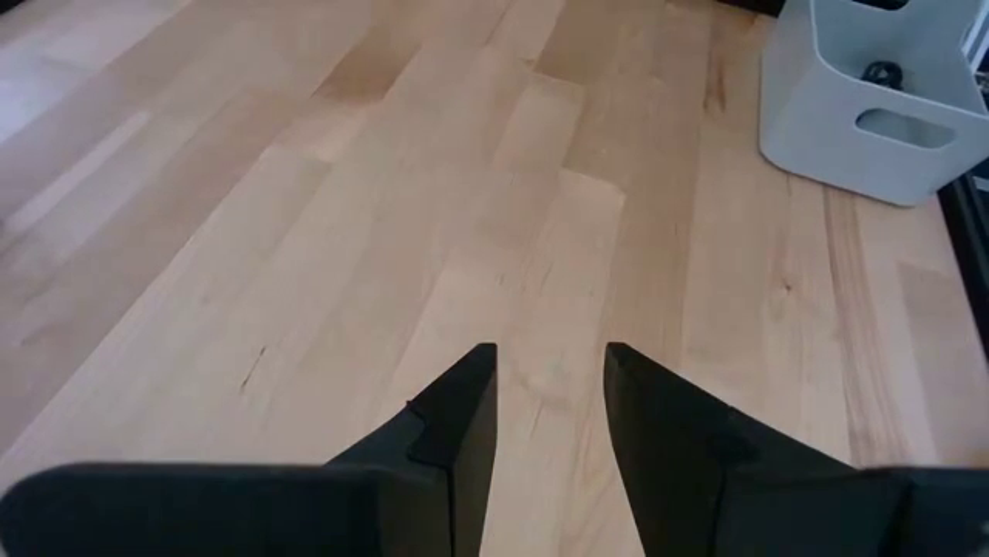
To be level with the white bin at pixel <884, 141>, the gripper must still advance 242 mm.
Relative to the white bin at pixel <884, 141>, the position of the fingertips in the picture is lower.
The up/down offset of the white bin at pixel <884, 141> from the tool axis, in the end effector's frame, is 32 mm up.
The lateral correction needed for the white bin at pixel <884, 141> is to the right.
